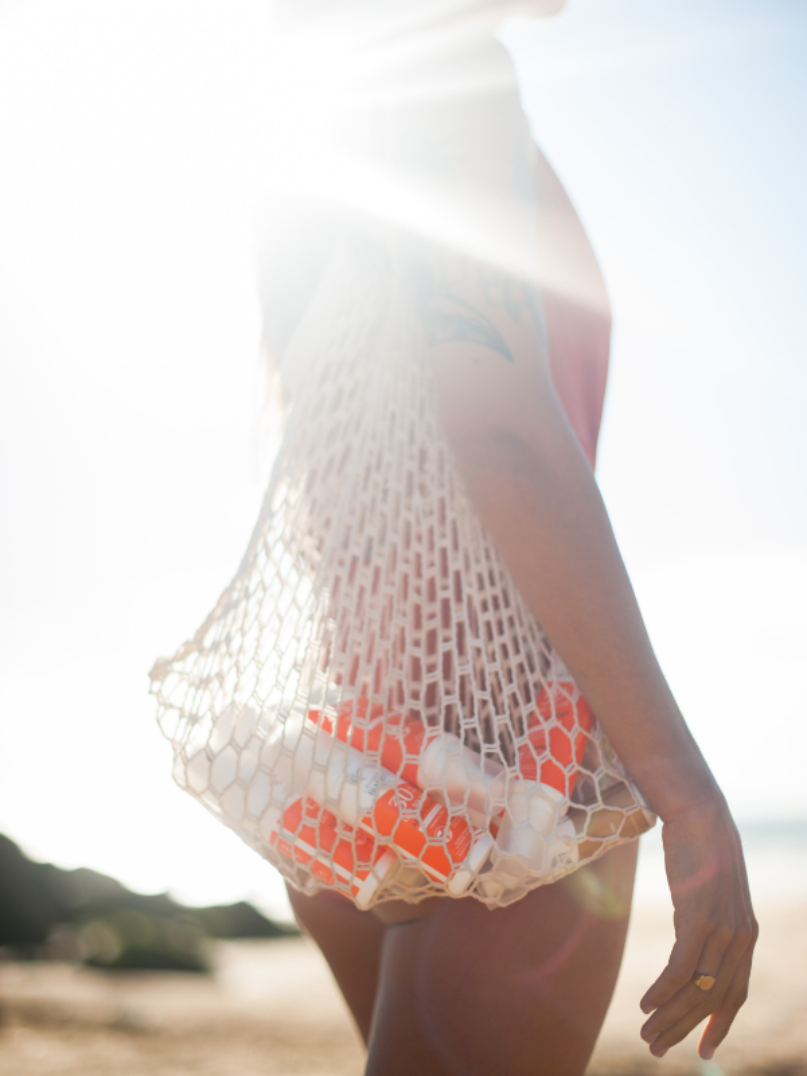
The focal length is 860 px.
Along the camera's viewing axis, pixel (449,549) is 58.1 centimetres out.
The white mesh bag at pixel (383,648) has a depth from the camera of 57.3 centimetres.
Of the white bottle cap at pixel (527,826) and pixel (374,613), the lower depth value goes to the white bottle cap at pixel (527,826).
